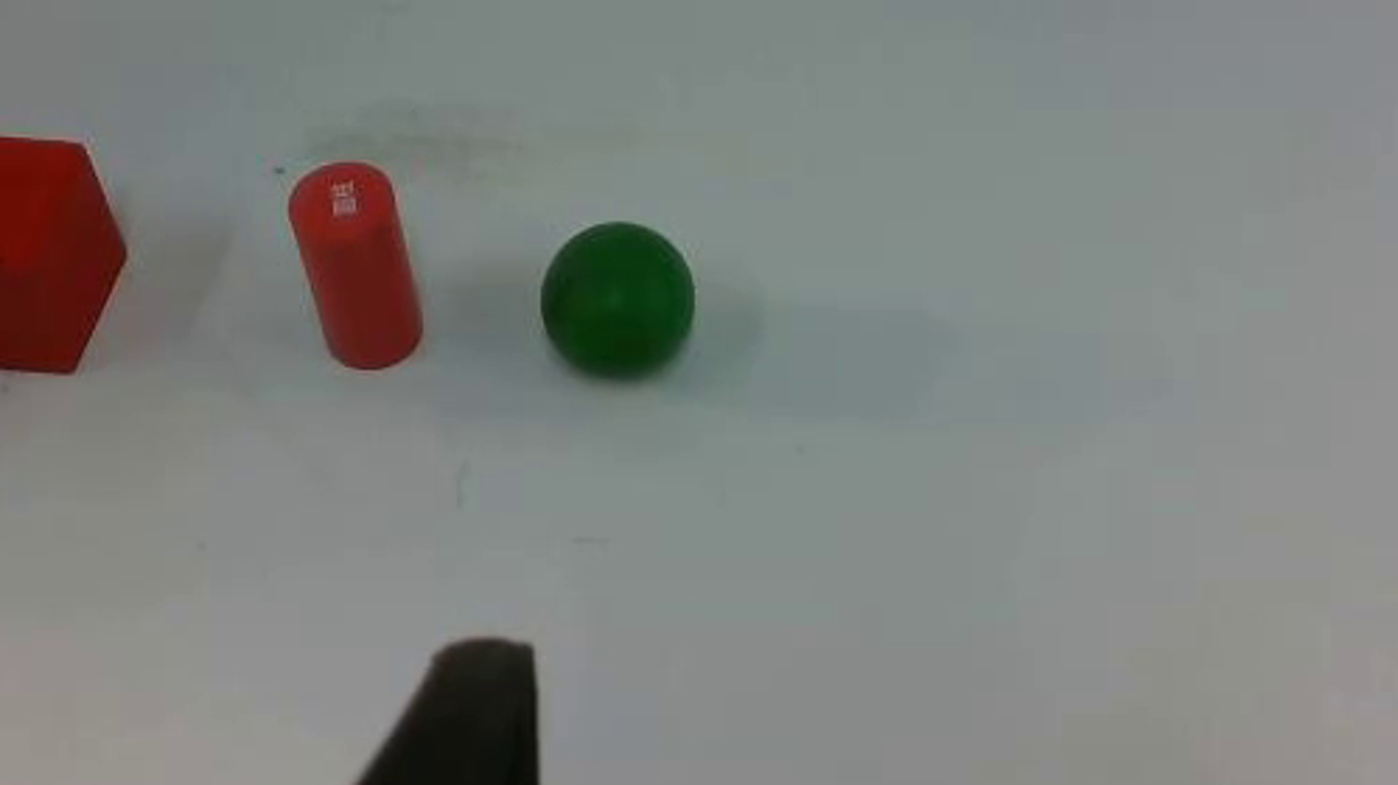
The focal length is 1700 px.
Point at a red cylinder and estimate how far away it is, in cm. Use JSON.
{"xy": [360, 267], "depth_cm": 45.8}
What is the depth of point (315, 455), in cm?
47.3
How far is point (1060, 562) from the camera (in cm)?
44.2
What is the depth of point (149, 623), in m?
0.44
